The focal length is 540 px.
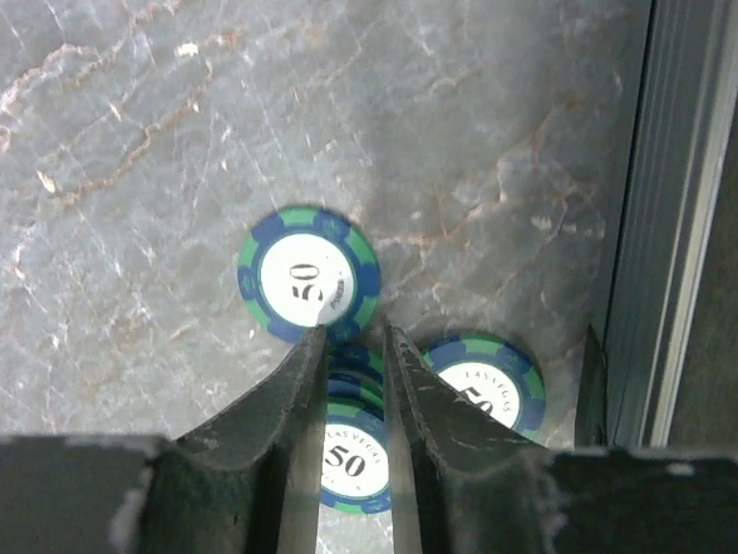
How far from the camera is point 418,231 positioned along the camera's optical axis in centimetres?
14.1

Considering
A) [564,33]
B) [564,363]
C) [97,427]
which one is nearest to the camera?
[564,33]

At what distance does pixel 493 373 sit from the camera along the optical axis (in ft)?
0.481

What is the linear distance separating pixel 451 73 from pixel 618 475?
0.111 metres

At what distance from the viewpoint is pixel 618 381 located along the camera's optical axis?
0.355ft

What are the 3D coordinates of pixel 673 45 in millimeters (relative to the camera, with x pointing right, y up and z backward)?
(49, 37, -86)

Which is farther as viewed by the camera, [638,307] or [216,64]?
[216,64]

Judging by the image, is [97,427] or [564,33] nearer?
[564,33]

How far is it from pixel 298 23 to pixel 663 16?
7.8cm

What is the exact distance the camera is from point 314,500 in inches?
4.22

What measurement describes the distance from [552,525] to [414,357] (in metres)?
0.087

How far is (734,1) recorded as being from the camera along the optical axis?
70 mm

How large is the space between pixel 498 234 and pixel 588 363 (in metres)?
0.037

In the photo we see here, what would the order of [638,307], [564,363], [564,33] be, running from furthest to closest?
[564,363] > [564,33] > [638,307]

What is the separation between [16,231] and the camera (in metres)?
0.162

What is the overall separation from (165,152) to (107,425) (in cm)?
9.7

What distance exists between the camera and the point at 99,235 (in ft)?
0.517

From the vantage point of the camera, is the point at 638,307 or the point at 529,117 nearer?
the point at 638,307

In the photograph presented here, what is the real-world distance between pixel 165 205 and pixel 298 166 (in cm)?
4.1

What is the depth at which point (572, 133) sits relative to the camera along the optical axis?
0.126 meters

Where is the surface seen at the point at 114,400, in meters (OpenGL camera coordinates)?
(-0.084, -0.040, -0.177)

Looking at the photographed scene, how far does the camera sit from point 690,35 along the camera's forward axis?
7.8 centimetres

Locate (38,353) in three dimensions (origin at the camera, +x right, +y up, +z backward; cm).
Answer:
(-10.9, -2.5, -17.7)
